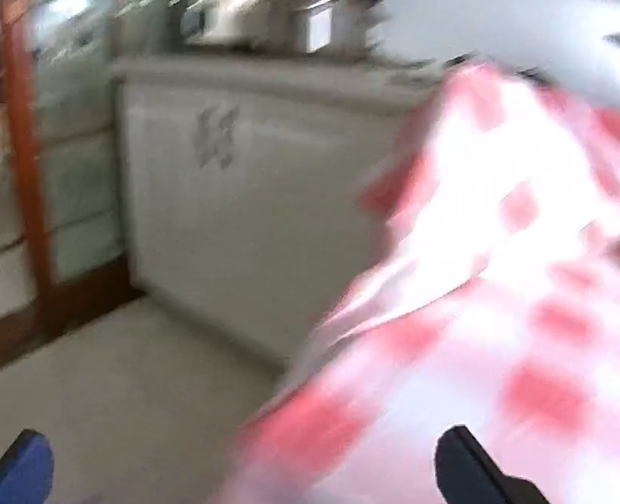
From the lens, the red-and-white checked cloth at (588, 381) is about 27.3cm away.
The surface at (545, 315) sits 34.6cm from the camera.
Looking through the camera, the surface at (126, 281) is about 155.7cm away.
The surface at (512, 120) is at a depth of 38.8cm.
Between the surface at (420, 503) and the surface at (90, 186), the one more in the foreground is the surface at (420, 503).
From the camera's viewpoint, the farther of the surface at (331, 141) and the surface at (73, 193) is the surface at (73, 193).
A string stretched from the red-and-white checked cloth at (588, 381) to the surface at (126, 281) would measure 153.7cm.
